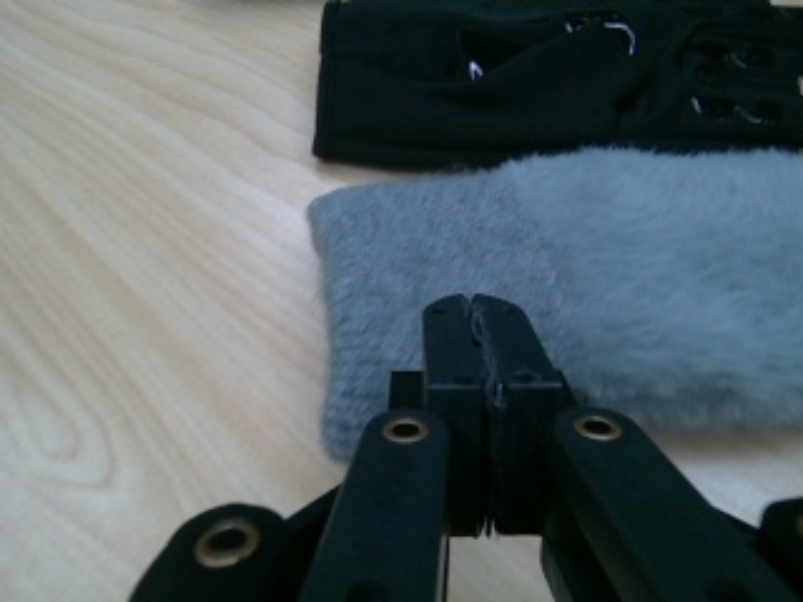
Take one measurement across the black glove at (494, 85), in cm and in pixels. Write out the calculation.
Real size ~ 18.5 cm
Edge pixels: (319, 85), (799, 85)
Apparent size = 799 - 319 = 480 px
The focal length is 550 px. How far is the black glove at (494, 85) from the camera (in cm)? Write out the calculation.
Depth = focal length * real size / apparent size = 550 * 18.5 / 480 = 21.2 cm
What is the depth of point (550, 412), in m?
0.078
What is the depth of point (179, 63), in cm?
23.5
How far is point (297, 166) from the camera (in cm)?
20.4
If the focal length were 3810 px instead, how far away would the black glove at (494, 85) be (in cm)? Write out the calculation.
Depth = focal length * real size / apparent size = 3810 * 18.5 / 480 = 146.8 cm
